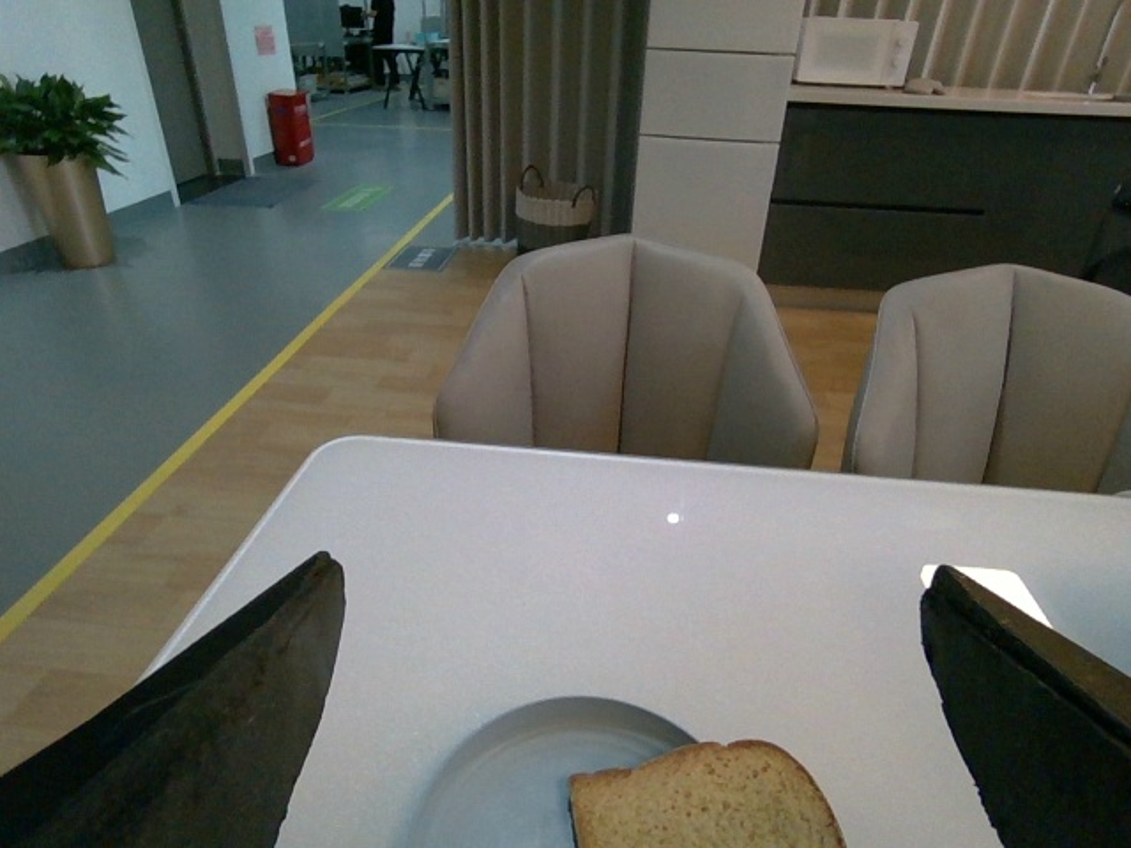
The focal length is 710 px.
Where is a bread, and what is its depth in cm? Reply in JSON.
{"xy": [707, 806], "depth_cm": 39.6}
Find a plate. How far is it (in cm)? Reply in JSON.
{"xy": [513, 776], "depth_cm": 44.8}
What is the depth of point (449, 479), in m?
0.76
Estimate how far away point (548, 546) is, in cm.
66.1
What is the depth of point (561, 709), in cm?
47.7
